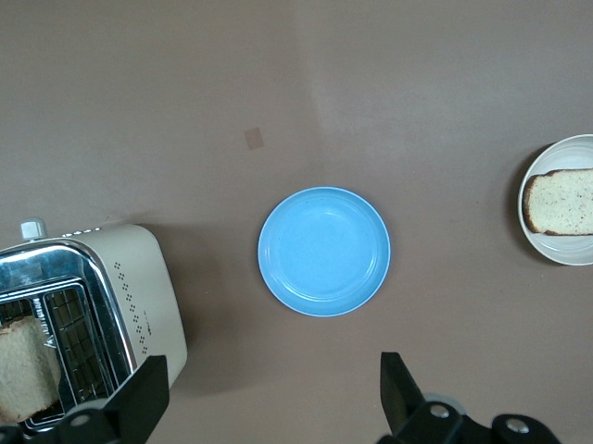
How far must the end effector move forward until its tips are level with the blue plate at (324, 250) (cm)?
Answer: 38.8 cm
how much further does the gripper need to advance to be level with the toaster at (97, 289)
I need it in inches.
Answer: 8.3 in
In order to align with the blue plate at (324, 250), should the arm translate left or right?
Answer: right
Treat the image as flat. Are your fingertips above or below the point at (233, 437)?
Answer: above
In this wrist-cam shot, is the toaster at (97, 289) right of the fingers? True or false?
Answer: false
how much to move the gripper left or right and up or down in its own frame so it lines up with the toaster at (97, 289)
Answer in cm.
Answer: 20.3 cm left / 2.3 cm down
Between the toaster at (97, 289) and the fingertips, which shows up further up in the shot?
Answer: the toaster at (97, 289)
